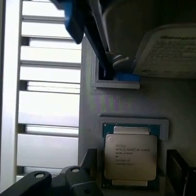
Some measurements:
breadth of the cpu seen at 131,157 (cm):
4.1
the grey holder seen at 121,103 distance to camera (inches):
6.5
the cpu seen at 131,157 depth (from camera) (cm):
15.1
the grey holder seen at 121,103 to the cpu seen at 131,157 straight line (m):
0.045
